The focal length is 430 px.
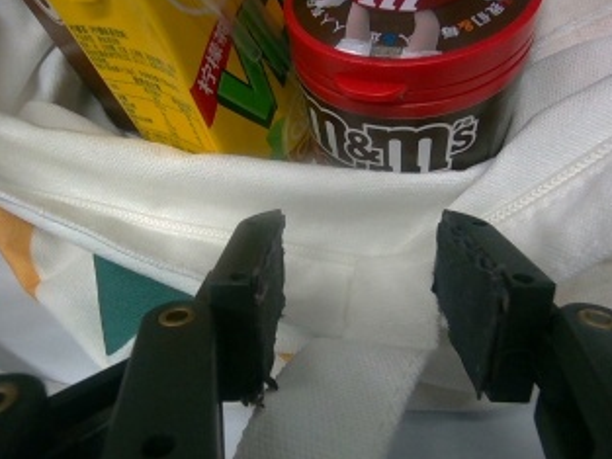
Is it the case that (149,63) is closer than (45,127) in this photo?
Yes

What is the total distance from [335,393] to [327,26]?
0.08 m

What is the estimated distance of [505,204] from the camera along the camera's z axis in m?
0.10

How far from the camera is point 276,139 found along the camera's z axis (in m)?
0.14

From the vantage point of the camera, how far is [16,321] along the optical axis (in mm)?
159

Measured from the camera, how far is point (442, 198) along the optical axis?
4.26 inches

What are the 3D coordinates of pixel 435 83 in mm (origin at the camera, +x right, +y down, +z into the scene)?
(29, -33, 94)

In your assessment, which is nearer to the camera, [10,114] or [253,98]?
[253,98]

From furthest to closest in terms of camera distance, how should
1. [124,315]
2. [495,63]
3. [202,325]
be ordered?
[124,315] > [495,63] > [202,325]

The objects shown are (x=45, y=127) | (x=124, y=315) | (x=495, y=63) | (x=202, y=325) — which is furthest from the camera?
(x=45, y=127)

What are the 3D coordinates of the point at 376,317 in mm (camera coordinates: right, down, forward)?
(18, 22, 107)

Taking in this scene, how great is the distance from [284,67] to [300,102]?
0.61 inches

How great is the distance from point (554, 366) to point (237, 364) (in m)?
0.05

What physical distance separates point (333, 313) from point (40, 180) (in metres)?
0.11

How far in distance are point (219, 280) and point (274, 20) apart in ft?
0.29

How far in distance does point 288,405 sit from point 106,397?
1.14 inches

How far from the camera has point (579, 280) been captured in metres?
0.12

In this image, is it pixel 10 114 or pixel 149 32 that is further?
pixel 10 114

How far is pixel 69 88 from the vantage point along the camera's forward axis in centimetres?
17.6

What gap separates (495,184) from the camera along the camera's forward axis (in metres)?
0.10

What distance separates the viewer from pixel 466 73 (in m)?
0.09

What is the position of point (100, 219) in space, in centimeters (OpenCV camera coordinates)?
(-6.7, -0.3, 14.0)

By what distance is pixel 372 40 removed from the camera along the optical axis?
0.10 m
